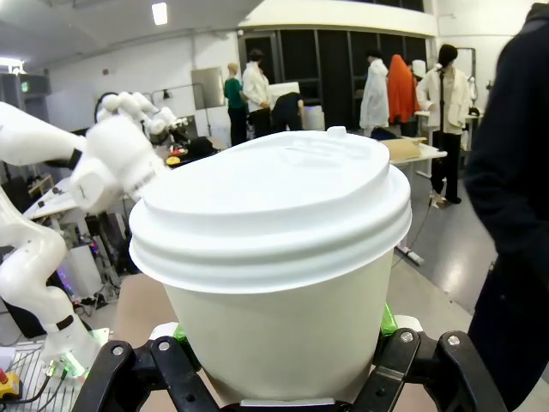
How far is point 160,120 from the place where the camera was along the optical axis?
2086 mm

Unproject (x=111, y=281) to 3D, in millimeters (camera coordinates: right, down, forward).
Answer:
(-1238, 530, 2115)

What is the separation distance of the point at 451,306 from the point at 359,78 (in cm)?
593.2

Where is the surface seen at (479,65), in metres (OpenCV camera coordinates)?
(4.819, -3.442, 5.630)

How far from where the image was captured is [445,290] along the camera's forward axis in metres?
1.962

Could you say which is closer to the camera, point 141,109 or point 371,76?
point 141,109

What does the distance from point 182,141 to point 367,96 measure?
2.400 metres

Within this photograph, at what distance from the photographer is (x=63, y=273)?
6.669ft

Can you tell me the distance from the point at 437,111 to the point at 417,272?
5.415 feet

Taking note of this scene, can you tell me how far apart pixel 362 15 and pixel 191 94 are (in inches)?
163.83

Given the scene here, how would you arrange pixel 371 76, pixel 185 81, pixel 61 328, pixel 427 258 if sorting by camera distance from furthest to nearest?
pixel 185 81 → pixel 371 76 → pixel 427 258 → pixel 61 328

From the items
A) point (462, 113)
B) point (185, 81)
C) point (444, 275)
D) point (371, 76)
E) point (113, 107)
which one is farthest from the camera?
point (185, 81)

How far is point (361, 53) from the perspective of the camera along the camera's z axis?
6234 millimetres

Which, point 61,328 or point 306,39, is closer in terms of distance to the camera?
point 61,328

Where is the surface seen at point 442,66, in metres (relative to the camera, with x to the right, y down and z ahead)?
(1.654, -1.440, 2.544)

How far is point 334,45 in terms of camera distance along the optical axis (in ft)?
19.754

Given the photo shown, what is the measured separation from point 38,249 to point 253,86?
390.3 centimetres

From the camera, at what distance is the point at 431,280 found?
83.00 inches

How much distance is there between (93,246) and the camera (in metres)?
2.149

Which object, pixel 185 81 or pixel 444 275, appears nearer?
pixel 444 275

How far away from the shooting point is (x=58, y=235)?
69.1 centimetres

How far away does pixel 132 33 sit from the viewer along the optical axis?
4515 mm

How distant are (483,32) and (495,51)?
0.570m
